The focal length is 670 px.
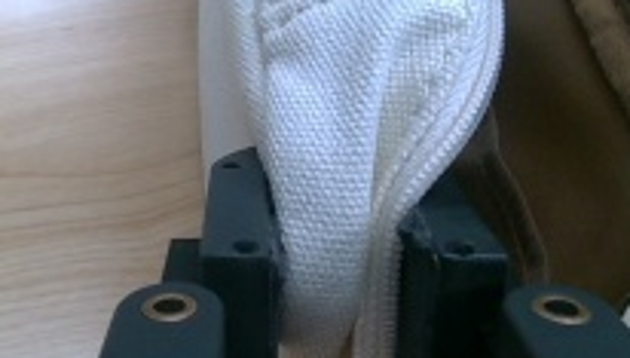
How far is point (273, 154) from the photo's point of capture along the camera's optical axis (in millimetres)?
97

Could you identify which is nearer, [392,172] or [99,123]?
[392,172]

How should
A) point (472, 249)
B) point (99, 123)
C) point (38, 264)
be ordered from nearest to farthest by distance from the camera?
point (472, 249)
point (38, 264)
point (99, 123)

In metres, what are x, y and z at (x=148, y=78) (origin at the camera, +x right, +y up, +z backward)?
(-0.053, 0.032, -0.207)

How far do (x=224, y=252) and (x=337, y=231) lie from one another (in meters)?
0.02

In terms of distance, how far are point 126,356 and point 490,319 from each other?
44mm

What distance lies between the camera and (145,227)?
0.18 m

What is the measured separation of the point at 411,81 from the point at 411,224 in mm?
21

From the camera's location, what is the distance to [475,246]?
84 mm

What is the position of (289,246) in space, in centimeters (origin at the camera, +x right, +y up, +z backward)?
(-0.4, -1.0, -9.5)

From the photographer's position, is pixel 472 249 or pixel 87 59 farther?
pixel 87 59

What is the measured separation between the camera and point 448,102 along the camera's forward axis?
0.315 feet

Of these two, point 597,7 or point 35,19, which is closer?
point 597,7

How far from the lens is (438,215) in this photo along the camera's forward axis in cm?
9.2

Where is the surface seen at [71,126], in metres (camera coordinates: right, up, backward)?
(-0.070, 0.015, -0.187)

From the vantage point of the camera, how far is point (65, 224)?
16.9 centimetres

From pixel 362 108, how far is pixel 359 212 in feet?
0.05

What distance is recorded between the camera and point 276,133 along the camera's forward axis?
9.6cm

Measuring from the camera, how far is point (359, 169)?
0.312 ft

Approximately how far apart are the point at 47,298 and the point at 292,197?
0.299ft

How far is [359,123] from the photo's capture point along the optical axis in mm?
96

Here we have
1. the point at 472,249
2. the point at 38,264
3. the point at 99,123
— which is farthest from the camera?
the point at 99,123
